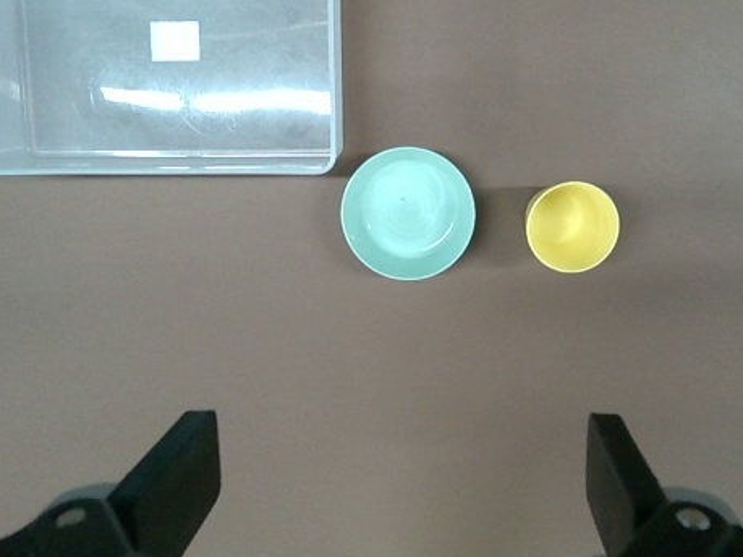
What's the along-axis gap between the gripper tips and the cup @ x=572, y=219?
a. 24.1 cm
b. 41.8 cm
b
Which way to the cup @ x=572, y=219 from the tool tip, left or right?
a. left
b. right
b
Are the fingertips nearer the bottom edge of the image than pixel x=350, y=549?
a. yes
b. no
b
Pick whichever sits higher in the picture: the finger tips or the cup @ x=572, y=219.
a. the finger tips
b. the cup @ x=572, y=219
b
